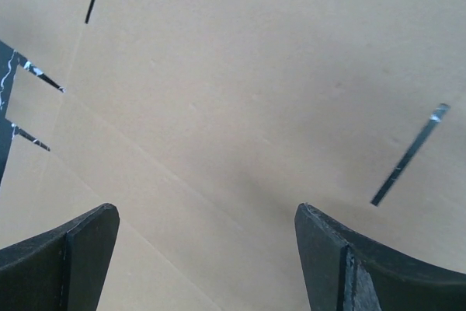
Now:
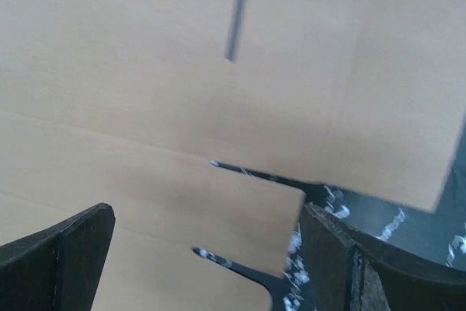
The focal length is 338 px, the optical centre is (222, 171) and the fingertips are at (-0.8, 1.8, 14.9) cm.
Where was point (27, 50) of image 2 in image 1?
[182, 105]
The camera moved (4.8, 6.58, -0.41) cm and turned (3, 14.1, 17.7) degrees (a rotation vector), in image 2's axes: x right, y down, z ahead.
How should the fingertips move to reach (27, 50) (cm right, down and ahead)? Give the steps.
Match in image 1: (182, 105)
Lens distortion: small
With the camera's turn undone = (182, 105) rotated by (-3, -14.1, -17.7) degrees = (78, 149)
Disparity in y = 149 − 50 = 99 px
Pixels from centre = 149 − 171 = -22 px
Depth = (focal length × move down − pixels from centre × move ahead) ÷ disparity = (338 × 6.58 − (-22) × (-0.41)) ÷ 99 = (2224.04 − 9.02) ÷ 99 = 2215.02 ÷ 99 = 22.4 cm
Right of the camera ≈ -13.1 cm
Down from the camera ≈ -8.1 cm
From the fingertips = (right, down, depth) − fingertips = (-13.1, -8.1, 22.4) − (-0.8, 1.8, 14.9) = (-12.3, -9.9, 7.5) cm
Is that point where the fingertips would close? no
